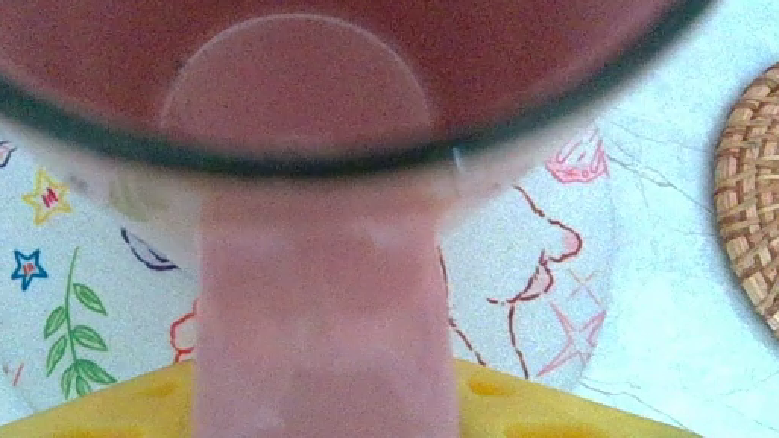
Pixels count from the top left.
Looking at this photo's reflection in a mirror, which side of the picture is the woven coaster located at [770, 195] on, right or left?
A) right
B) left
B
Does the part of the woven coaster located at [770, 195] lie within pixel columns width / 2 to width?
A) yes
B) no
A
